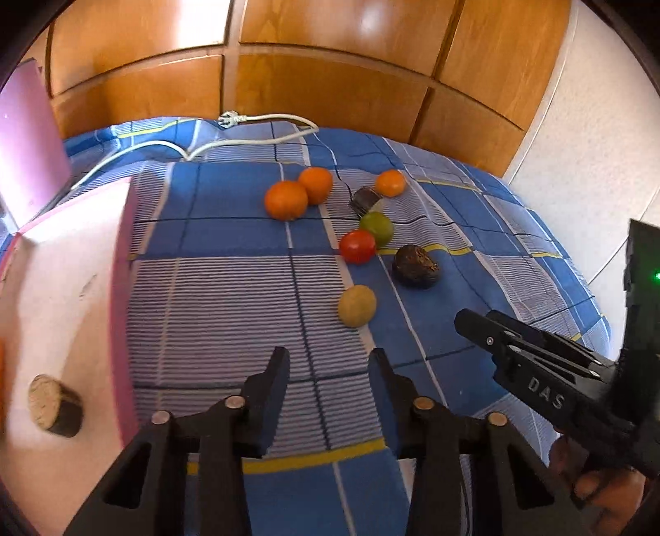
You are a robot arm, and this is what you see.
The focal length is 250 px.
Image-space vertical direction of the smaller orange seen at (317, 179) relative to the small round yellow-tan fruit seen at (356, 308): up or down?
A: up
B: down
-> A: up
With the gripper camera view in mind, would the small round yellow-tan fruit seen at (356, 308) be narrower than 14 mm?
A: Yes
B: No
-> B: No
